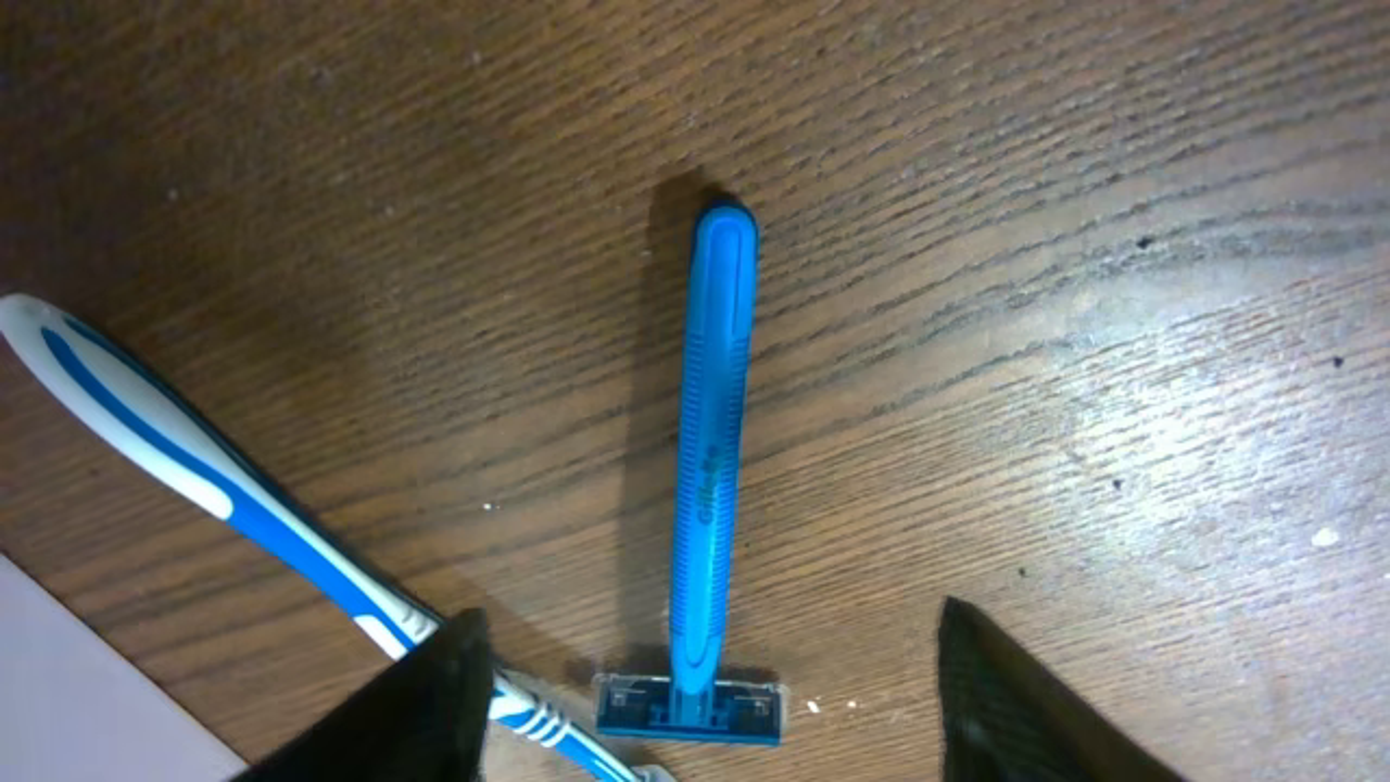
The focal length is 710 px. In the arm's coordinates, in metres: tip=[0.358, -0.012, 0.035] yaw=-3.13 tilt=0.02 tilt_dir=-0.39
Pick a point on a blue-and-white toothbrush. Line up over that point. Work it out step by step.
Blue-and-white toothbrush: at (114, 394)
Where the gripper would land: (693, 497)
Error right in the image ~ -0.099 m
Error up in the image ~ 0.021 m
Image right, in the arm's axes = (cos(yaw), sin(yaw)) = (cos(-3.13), sin(-3.13)) = (-1.000, -0.012)
Image up, in the arm's axes = (-sin(yaw), cos(yaw)) = (0.012, -1.000)
Move = error right * image right + error up * image up = -0.099 * (-1.000, -0.012) + 0.021 * (0.012, -1.000) = (0.099, -0.020) m
New position = tip + move = (0.358, -0.012) + (0.099, -0.020) = (0.457, -0.032) m
Distance to move = sqrt(0.099**2 + (-0.020)**2) = 0.101 m
Lined up before the move (within 0.02 m)? 0.101 >= 0.02, so no
